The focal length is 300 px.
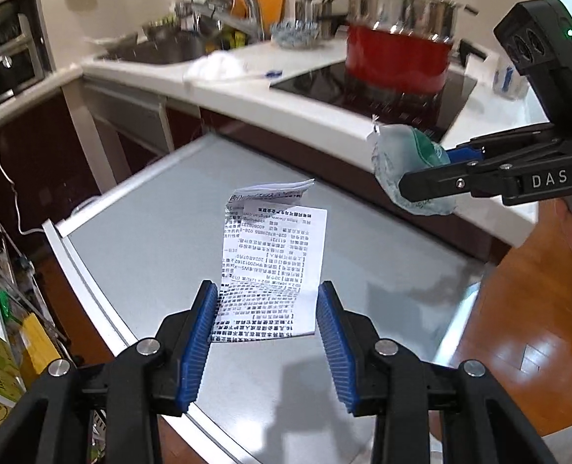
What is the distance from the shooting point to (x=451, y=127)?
0.397 meters

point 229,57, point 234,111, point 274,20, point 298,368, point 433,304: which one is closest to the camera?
point 298,368

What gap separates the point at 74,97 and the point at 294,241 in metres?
1.355

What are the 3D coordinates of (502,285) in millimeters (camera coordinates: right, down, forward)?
(1027, 262, 1158)

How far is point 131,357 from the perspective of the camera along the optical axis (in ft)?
0.217

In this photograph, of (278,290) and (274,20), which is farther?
(274,20)

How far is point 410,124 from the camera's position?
0.386 m

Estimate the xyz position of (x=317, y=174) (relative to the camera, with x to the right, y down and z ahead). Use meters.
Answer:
(0.051, -0.094, 0.489)

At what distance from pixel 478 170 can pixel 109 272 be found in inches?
16.27

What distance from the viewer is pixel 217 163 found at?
523 mm

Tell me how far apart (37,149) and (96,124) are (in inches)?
12.07

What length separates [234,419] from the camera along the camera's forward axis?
0.802 feet

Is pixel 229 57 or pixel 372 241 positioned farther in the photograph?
pixel 229 57

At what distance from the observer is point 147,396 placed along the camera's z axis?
0.182ft

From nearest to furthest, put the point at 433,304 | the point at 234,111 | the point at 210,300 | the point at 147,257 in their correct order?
the point at 210,300 → the point at 433,304 → the point at 147,257 → the point at 234,111

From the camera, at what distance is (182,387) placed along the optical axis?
0.208ft

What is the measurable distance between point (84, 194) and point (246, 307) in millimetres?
1526

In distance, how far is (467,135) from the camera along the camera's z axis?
0.384 meters

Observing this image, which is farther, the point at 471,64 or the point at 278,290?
the point at 471,64

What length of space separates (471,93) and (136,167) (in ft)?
4.577

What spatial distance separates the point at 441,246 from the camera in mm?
392

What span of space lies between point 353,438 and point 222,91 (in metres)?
0.533

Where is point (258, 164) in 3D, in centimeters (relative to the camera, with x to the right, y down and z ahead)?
(-4.7, -11.8, 51.9)
